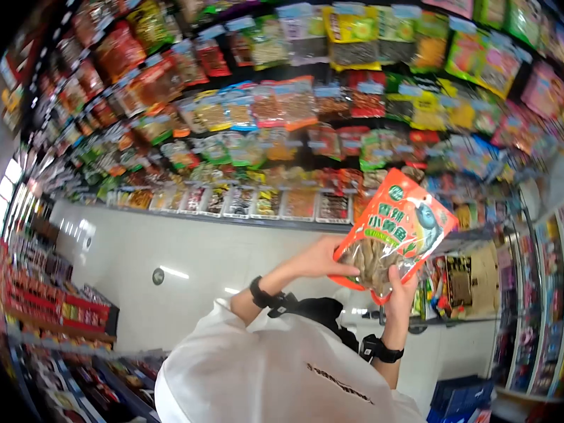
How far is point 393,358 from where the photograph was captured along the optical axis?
0.334 metres

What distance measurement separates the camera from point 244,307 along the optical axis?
40.0 centimetres

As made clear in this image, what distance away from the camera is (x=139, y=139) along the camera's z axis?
3.892ft

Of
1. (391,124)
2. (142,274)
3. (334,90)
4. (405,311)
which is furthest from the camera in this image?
(142,274)

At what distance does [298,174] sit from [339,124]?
0.453 metres

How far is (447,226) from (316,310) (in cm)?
74.0

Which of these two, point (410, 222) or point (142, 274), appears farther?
point (142, 274)

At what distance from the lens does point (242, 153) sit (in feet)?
4.032

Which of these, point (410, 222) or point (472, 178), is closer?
point (410, 222)

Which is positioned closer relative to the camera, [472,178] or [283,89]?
[283,89]

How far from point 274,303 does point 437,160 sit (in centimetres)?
111.8

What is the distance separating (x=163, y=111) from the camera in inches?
39.21

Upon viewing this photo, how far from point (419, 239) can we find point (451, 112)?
73.8 centimetres

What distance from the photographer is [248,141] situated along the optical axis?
1111mm

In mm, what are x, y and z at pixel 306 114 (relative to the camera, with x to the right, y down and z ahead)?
(106, -434, 898)

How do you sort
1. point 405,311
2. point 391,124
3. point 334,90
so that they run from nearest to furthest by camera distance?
point 405,311 < point 334,90 < point 391,124

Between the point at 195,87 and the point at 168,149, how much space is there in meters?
0.500

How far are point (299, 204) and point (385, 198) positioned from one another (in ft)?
4.232

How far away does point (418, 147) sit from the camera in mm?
909

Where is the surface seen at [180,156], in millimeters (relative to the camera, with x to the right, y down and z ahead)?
(-696, -372, 1339)

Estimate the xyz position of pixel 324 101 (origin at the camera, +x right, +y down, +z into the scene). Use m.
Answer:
(0.173, -0.463, 0.811)

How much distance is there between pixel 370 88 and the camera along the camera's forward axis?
62.8 cm

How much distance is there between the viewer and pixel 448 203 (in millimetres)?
1348
